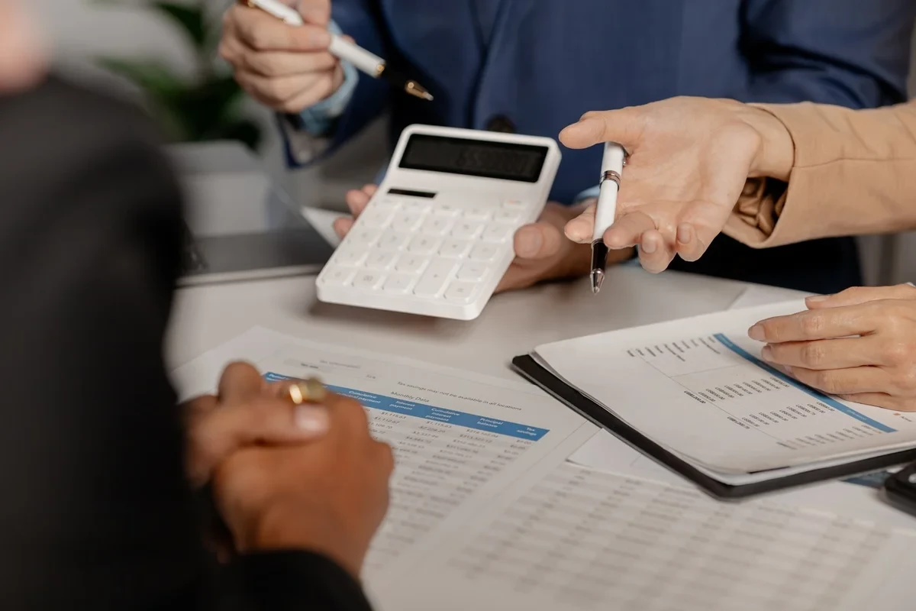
Q1. The white calculator length (centimetres)? No need to be exact. Leave out the unit.
A1. 18

Q2. Say which is nearer to the lens: the white pen at 605,208 or the laptop.
A2. white pen

Q3. Measure the width of the white calculator from the image. [centimetres] No need to be exact. Leave out the unit.
A3. 11

Q4. what depth is the white calculator at
[centimetres] No need to be exact. Leave out the unit.
A4. 98

